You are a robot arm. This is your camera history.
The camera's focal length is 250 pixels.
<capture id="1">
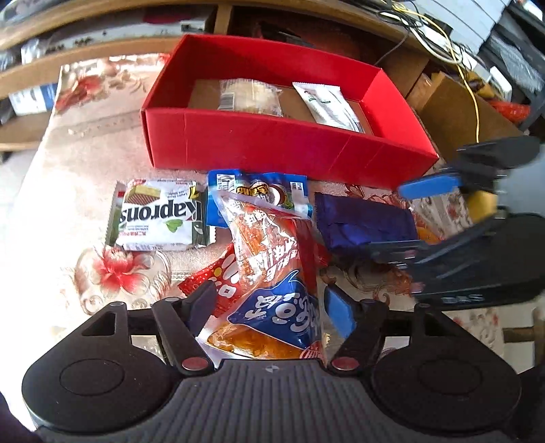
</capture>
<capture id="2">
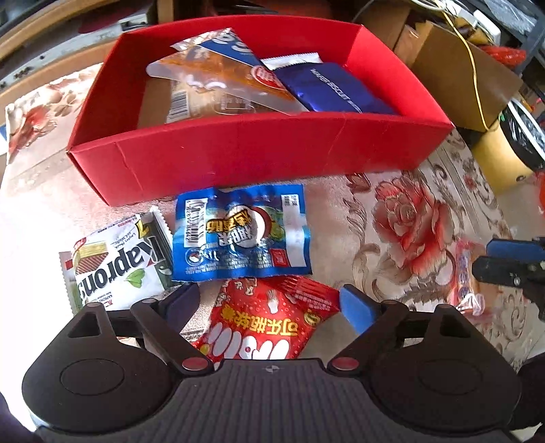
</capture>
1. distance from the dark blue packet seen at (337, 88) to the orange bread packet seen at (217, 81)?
12.9cm
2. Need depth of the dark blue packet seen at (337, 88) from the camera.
20.1cm
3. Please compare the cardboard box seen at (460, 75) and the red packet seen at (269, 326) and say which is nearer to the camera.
The red packet
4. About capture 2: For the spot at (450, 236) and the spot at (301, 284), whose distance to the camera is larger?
The spot at (450, 236)
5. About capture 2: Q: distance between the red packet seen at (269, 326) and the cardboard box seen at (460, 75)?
57.5cm
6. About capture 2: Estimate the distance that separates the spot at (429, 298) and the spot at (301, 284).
11.5cm
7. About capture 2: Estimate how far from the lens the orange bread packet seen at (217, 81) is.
11.9cm
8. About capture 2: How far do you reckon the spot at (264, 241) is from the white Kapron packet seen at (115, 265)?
9.6cm
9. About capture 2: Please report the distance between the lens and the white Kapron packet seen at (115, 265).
13.6cm
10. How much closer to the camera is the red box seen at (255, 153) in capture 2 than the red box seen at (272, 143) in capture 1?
4.6cm
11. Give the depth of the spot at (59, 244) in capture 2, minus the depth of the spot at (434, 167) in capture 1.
-17.0cm
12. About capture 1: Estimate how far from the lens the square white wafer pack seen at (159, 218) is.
17.7cm
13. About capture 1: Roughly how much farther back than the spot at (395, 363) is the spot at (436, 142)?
43.0cm
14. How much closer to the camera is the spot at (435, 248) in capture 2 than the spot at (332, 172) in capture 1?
4.8cm
